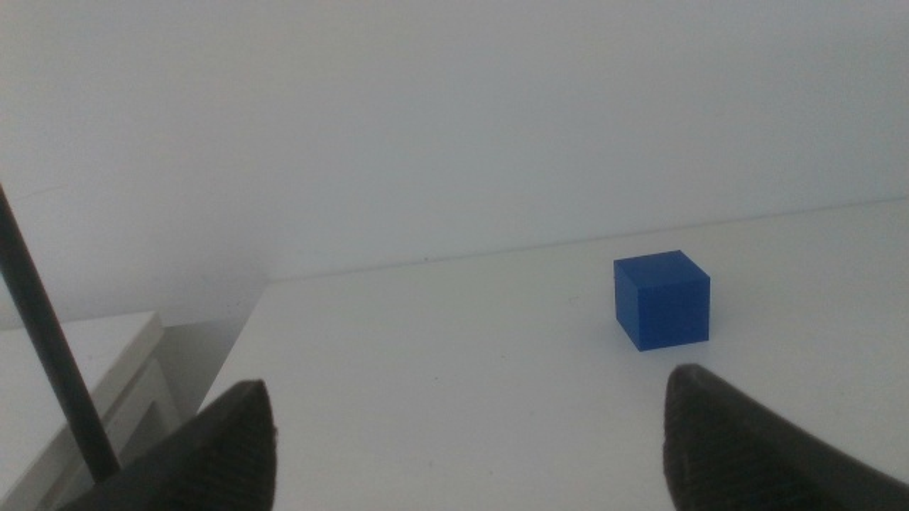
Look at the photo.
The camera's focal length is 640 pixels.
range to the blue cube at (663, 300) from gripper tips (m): 0.333
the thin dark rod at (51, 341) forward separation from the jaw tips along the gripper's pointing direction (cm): 23.9
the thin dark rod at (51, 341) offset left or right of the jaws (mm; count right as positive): -242
